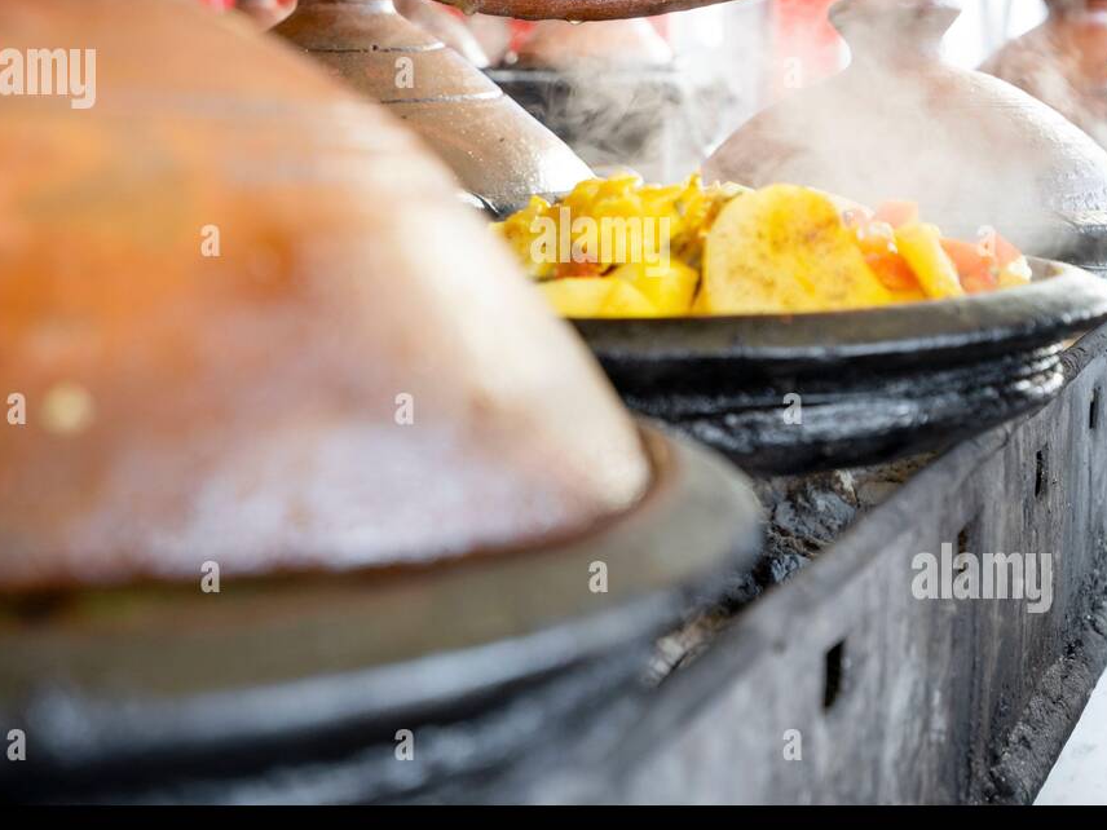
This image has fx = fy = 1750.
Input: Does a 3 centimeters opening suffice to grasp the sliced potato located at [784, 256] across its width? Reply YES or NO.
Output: NO.
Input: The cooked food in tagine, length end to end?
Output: Roughly 21 centimeters.
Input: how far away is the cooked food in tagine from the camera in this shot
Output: Roughly 70 centimeters.
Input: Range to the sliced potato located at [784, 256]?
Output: Roughly 69 centimeters.
